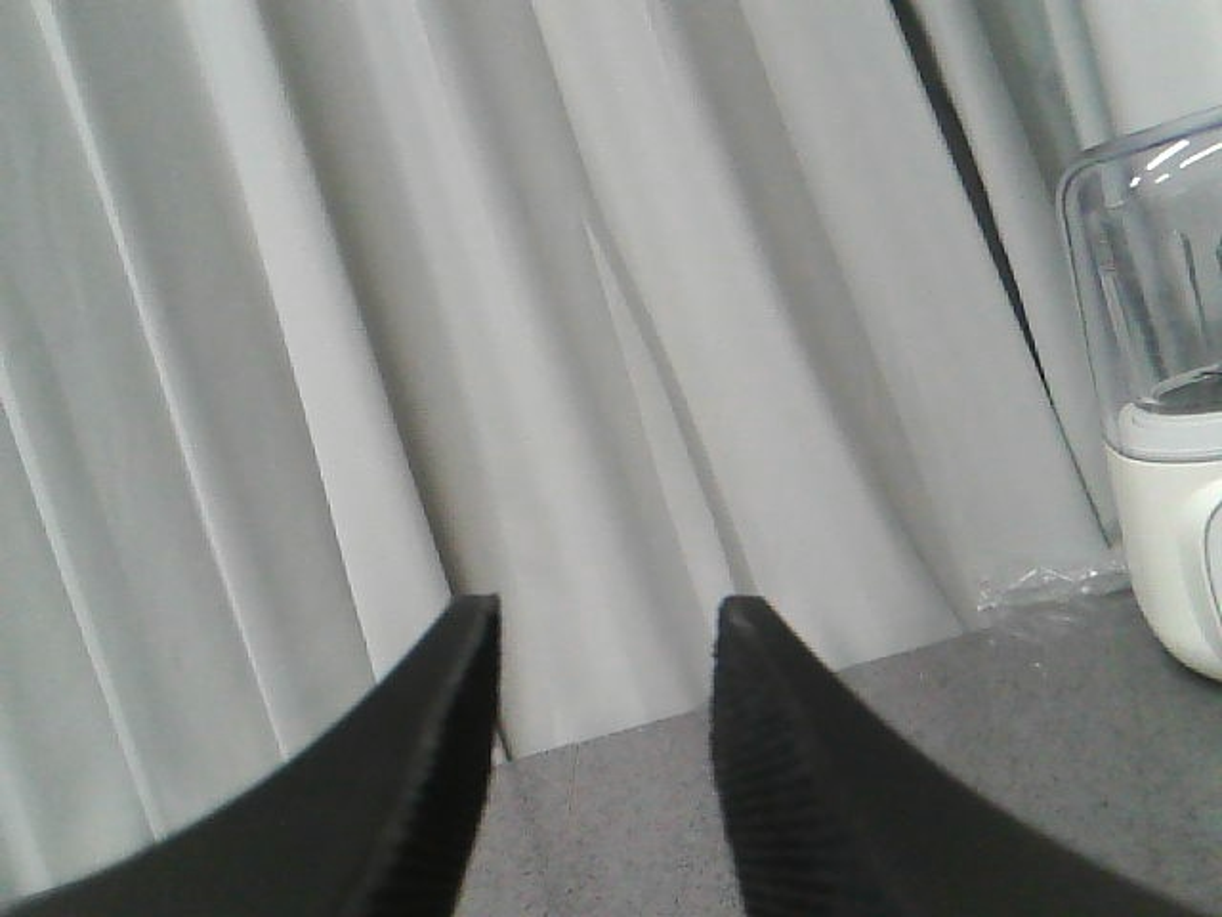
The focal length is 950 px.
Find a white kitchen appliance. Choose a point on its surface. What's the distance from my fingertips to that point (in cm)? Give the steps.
Where the fingertips would meet: at (611, 665), depth ≈ 12.0 cm
White kitchen appliance: at (1142, 191), depth ≈ 70.6 cm
Ahead = object depth − fingertip depth = 70.6 − 12.0 = 58.6 cm
Right of the fingertips ≈ 39.3 cm
Down from the fingertips ≈ -20.6 cm
Distance = √(ahead² + right² + down²) = √(58.6² + 39.3² + (-20.6)²) = 73.5 cm
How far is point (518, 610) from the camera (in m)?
0.847
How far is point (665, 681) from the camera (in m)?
0.840
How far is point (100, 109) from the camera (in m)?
0.759
